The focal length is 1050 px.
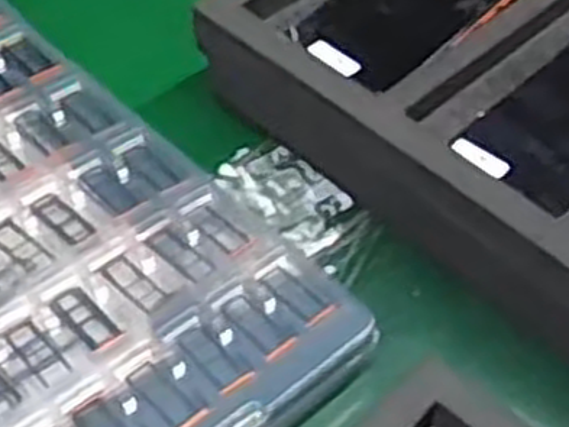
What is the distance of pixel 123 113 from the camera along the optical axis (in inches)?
23.26

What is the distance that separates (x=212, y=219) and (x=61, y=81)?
0.437 ft

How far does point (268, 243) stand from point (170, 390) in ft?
0.317

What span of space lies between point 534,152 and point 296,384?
0.579ft

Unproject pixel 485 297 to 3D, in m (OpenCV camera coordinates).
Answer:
(0.103, 0.043, 0.529)

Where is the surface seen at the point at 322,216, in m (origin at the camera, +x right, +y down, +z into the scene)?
(0.021, 0.002, 0.583)

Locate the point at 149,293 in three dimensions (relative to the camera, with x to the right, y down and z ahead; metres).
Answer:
(-0.064, 0.038, 0.511)

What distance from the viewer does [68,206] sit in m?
0.547

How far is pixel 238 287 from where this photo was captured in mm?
514

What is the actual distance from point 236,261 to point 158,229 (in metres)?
0.043

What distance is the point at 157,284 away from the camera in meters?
0.515

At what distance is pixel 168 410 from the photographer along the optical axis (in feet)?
1.535

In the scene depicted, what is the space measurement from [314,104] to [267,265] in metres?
0.092

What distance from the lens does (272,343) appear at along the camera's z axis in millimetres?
493

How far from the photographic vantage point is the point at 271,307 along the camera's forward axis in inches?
19.98

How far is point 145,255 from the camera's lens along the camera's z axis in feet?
1.718

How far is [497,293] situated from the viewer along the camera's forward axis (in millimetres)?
521
